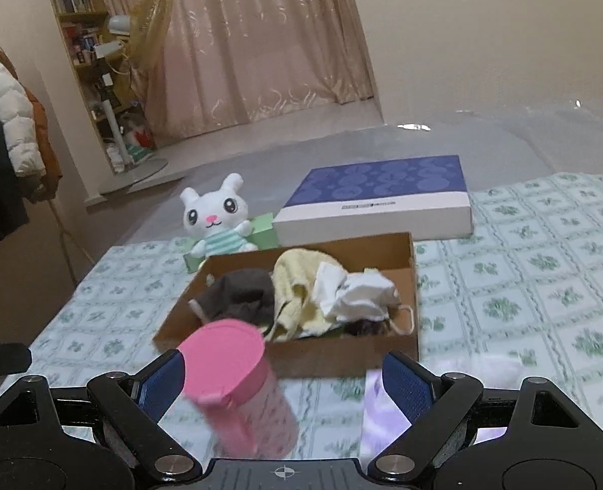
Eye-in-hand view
Q1. How far is the surface at (491, 304) from where the picture was taken?
(A) 0.21m
(B) 0.45m
A1. (B)

Q2. In the actual world, the surface at (264, 18) is how far from the surface at (491, 304)?
(A) 2.03m
(B) 1.32m
A2. (A)

Q3. Depth of the surface at (429, 137) from the viewer?
(A) 2.78m
(B) 1.73m
(C) 0.67m
(D) 1.08m
A3. (D)

